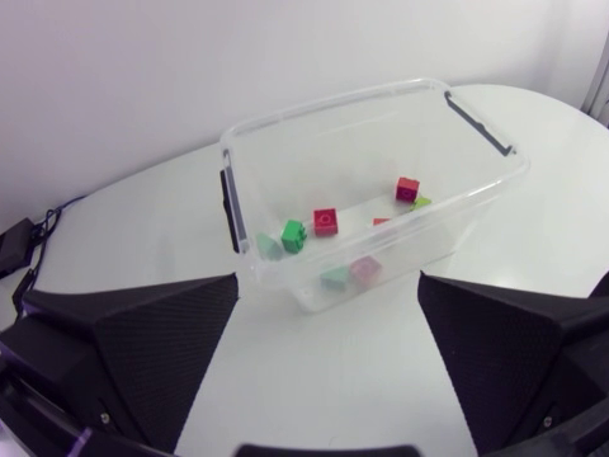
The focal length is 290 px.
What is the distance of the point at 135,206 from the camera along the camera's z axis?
0.506 meters

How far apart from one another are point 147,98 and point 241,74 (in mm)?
191

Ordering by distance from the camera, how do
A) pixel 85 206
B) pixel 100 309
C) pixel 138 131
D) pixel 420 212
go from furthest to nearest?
pixel 85 206 > pixel 138 131 > pixel 420 212 > pixel 100 309

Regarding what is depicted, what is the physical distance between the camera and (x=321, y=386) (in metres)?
0.295

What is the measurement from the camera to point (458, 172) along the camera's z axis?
1.103 ft

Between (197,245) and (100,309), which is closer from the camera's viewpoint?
(100,309)

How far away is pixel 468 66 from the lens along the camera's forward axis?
0.577m

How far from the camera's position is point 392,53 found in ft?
1.700

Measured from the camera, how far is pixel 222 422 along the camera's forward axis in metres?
0.280

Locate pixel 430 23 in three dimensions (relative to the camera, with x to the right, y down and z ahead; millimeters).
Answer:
(269, -445, 465)

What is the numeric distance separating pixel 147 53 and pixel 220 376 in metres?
0.521

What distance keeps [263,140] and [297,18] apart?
0.977 feet

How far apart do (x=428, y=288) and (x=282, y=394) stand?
27.2 cm

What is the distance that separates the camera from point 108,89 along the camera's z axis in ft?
1.329

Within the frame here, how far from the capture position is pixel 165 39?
378 mm

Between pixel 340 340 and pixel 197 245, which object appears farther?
pixel 197 245

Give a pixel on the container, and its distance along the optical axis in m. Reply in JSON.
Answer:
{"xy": [486, 126], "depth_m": 0.260}

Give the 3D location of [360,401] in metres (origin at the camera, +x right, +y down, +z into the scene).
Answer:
(0.059, 0.196, 0.278)
